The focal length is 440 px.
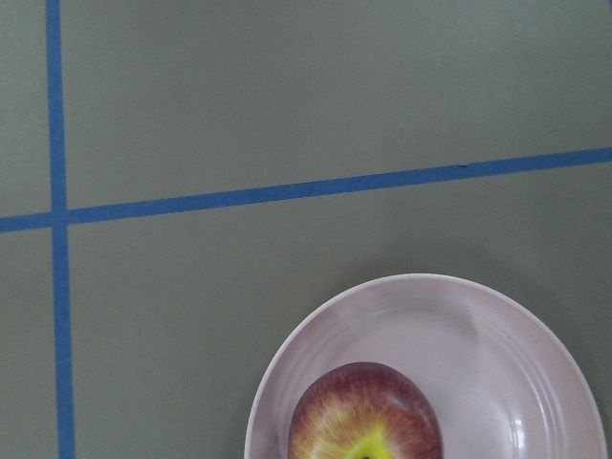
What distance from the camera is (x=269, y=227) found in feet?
0.86

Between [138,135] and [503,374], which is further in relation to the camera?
[138,135]

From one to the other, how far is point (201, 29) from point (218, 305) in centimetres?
17.5

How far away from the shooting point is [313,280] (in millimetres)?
259

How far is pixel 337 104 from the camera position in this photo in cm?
27.7

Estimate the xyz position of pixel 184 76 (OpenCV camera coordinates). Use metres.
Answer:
(-0.076, -0.098, 0.279)

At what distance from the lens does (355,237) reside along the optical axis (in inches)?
10.38

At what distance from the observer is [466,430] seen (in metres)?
0.24

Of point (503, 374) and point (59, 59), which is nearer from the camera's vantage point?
point (503, 374)

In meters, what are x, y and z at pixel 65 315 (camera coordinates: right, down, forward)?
(-0.138, 0.048, 0.254)

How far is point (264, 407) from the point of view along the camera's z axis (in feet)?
0.74

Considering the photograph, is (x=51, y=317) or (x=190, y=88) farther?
(x=190, y=88)

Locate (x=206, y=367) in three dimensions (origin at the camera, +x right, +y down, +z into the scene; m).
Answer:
(-0.056, 0.077, 0.250)

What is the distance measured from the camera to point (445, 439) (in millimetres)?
240

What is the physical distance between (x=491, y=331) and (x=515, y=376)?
0.03m

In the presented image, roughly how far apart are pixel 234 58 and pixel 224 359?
0.18 m

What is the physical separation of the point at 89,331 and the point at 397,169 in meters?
0.20

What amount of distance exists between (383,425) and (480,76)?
22.1 centimetres

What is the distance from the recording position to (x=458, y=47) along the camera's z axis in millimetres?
285

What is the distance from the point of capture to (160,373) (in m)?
0.25

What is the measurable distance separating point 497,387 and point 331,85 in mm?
202
